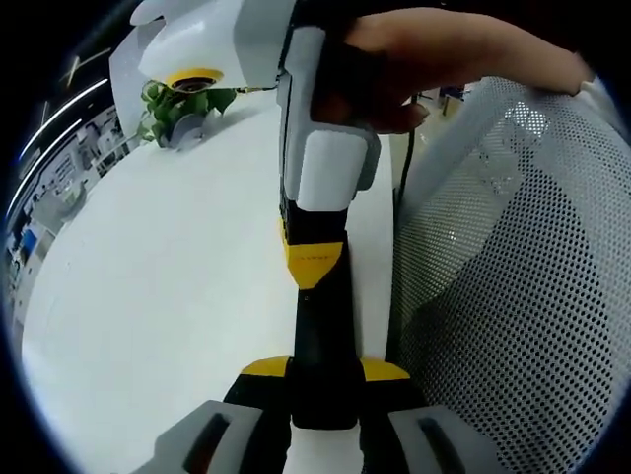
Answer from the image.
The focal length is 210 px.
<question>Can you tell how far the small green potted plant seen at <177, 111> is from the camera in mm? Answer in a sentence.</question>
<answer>Its depth is about 354 mm.</answer>
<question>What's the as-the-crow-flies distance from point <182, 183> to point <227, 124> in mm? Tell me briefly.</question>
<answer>approx 339 mm</answer>
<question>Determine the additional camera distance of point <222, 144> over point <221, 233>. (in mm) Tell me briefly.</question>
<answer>Around 170 mm, I think.</answer>
